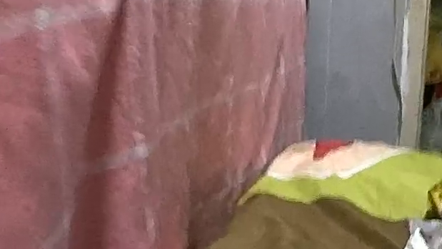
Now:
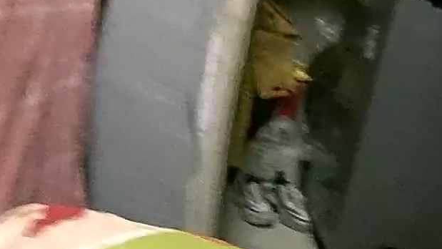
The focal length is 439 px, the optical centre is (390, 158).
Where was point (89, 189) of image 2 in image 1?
hidden
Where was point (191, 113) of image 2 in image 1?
[395, 84]
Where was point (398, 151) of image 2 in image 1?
out of view
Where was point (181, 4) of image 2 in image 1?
out of view
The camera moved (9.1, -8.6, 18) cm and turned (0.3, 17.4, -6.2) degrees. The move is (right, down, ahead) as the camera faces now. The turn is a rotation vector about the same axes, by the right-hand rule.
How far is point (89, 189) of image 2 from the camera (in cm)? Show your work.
Match in image 1: hidden, so can't triangulate
Depth by eye ~ 67.2 cm
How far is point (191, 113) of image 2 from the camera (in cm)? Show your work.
Match in image 1: (395, 84)
Lens distortion: too large to triangulate
Depth by eye ~ 69.8 cm
